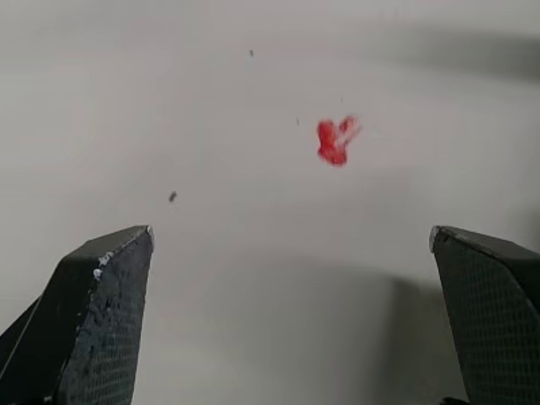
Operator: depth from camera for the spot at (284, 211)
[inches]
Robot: The estimated depth of the spot at (284, 211) from the camera is 5.4 in.
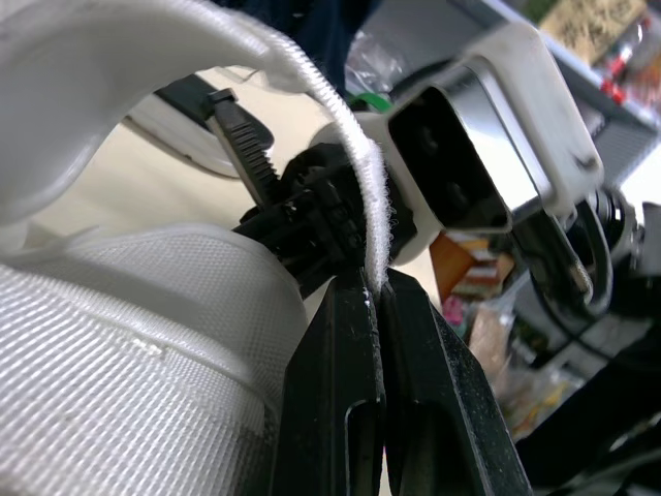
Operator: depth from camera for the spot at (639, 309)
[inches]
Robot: The estimated depth of the spot at (639, 309) from the camera is 10.0 in.
